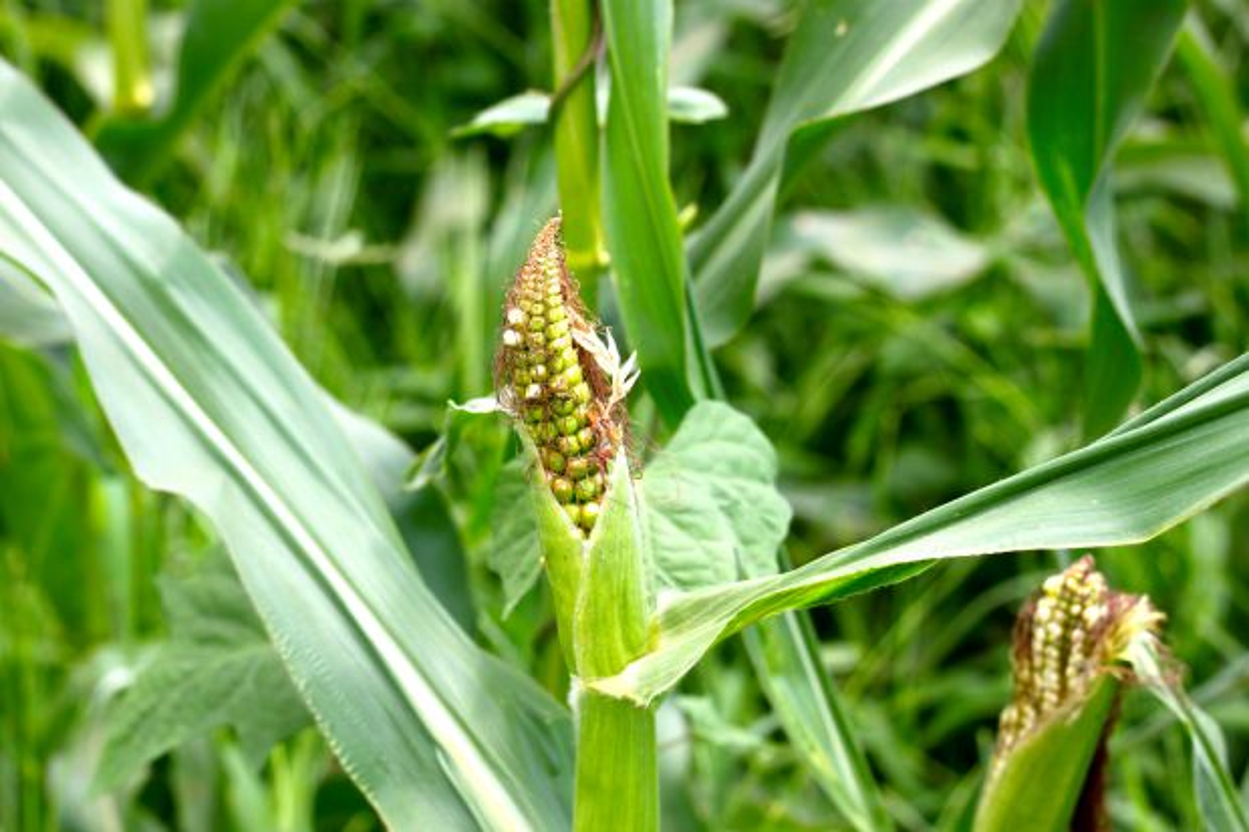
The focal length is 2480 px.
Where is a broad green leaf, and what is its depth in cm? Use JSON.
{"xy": [204, 679], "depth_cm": 107.3}
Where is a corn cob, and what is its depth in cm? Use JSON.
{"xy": [561, 379], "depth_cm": 83.3}
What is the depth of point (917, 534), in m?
0.849
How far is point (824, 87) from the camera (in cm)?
110.6
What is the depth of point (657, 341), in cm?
103.1
